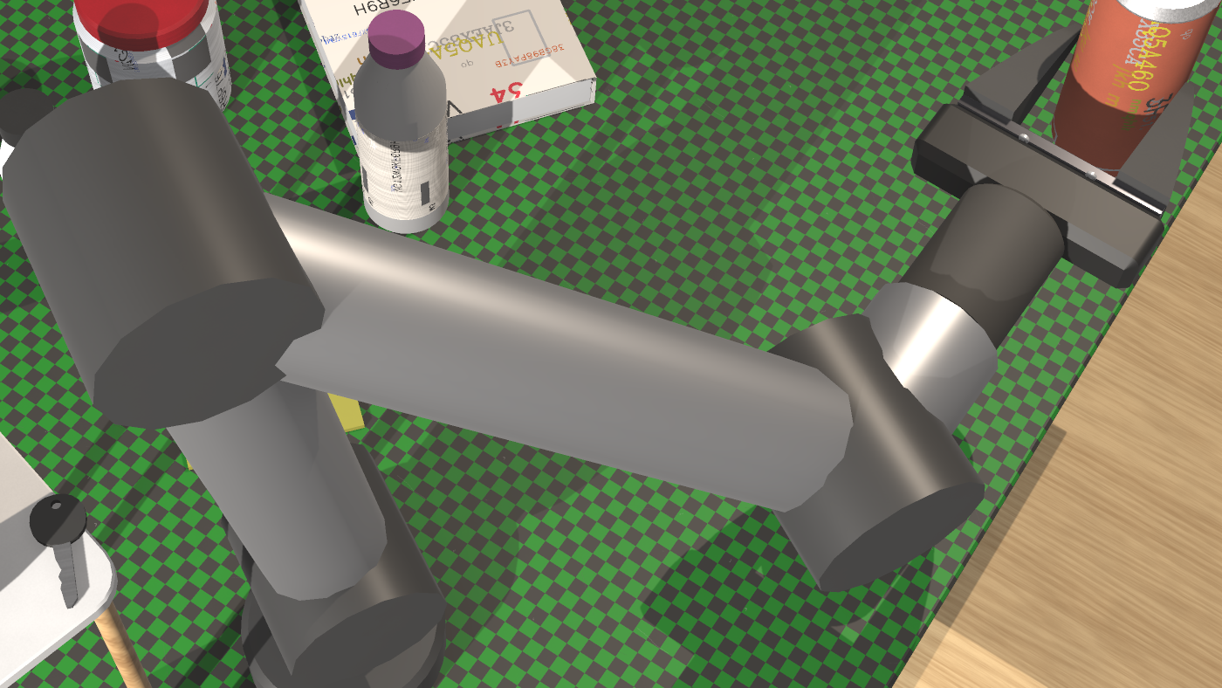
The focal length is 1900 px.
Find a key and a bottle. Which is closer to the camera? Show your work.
Key: at (60, 535), depth ≈ 74.3 cm
Bottle: at (401, 127), depth ≈ 103.5 cm
Comparison: 74.3 < 103.5
Closer to the camera: key
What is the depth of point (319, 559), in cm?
81.9
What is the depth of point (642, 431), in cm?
70.5
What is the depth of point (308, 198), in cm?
113.7
